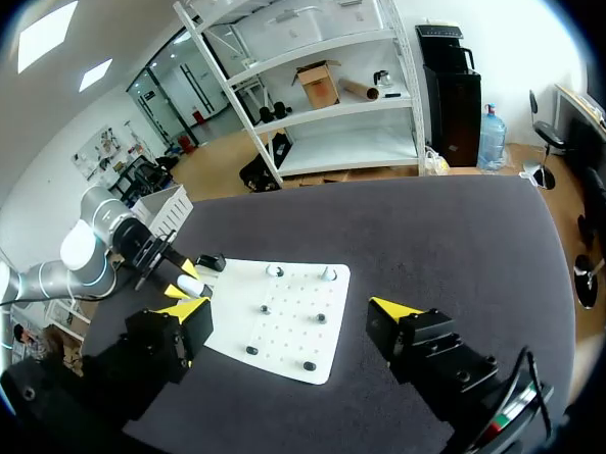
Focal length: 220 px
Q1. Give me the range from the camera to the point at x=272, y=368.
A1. ~22 centimetres

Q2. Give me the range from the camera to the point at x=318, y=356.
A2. ~22 centimetres

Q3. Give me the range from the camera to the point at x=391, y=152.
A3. ~139 centimetres

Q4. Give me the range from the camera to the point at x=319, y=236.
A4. ~34 centimetres

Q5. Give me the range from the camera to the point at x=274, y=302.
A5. ~28 centimetres

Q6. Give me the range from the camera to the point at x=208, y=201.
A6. ~56 centimetres

